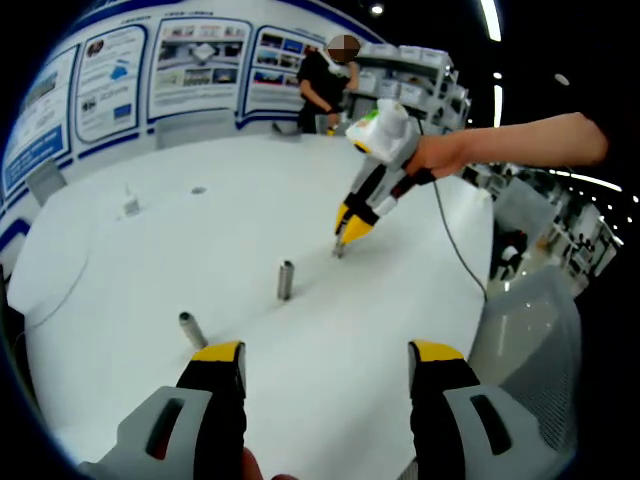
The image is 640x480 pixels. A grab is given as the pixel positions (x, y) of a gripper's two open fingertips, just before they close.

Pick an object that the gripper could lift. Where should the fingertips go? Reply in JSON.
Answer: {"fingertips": [[276, 267], [294, 298]]}

